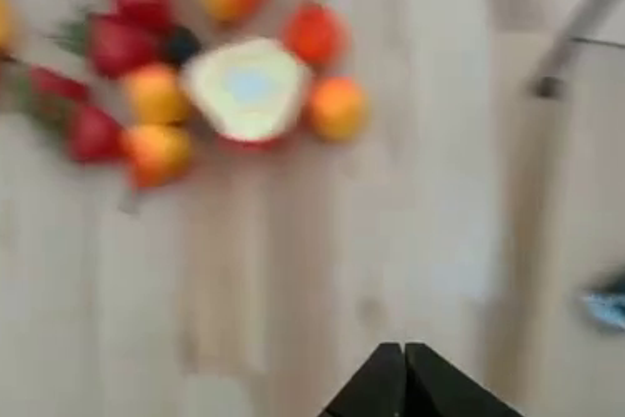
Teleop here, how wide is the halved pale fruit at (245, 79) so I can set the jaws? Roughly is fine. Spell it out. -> six centimetres
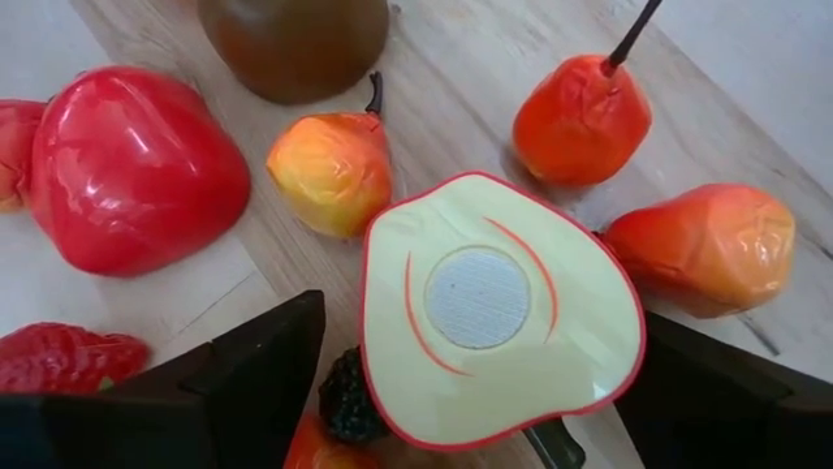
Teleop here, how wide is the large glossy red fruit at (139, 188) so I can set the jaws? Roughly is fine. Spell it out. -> five centimetres
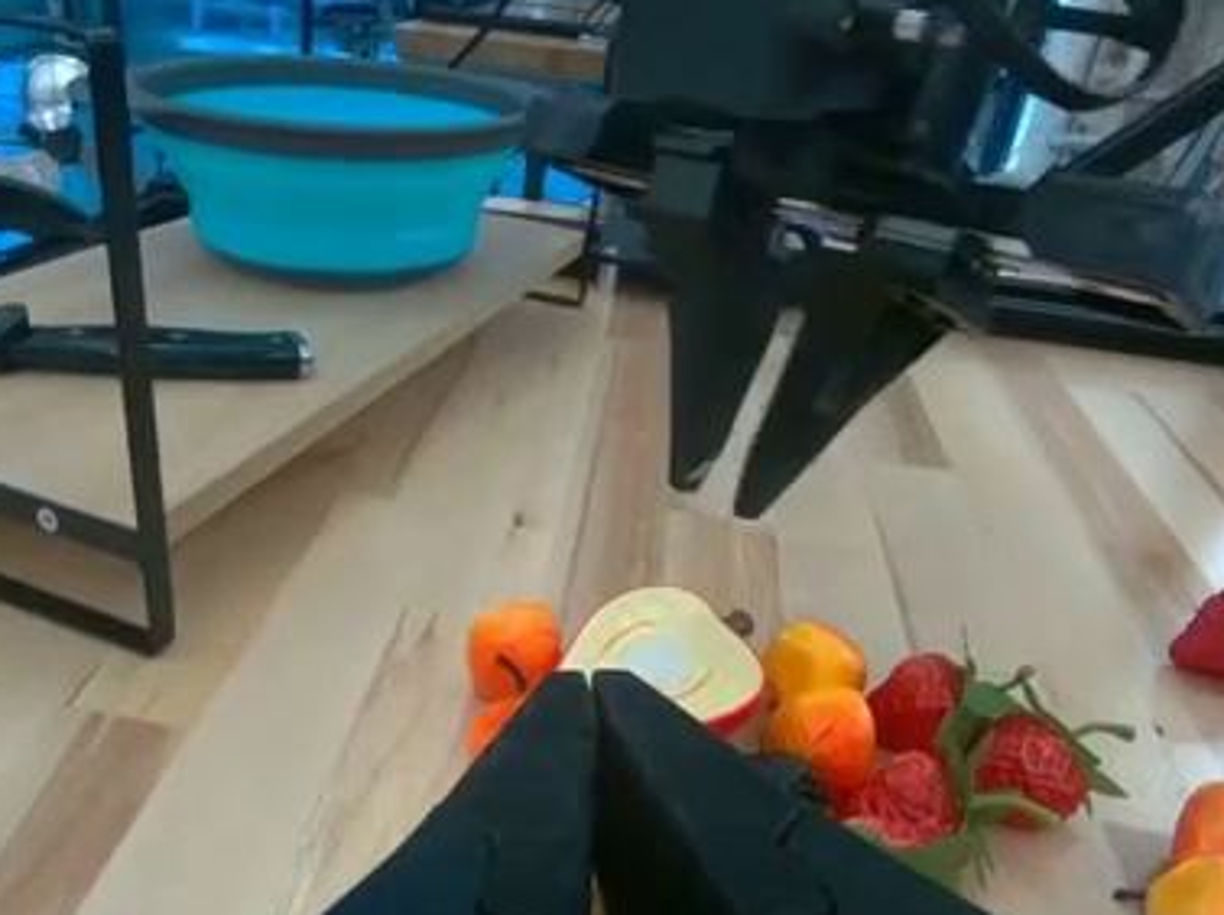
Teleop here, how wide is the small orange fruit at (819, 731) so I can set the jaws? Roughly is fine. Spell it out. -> three centimetres
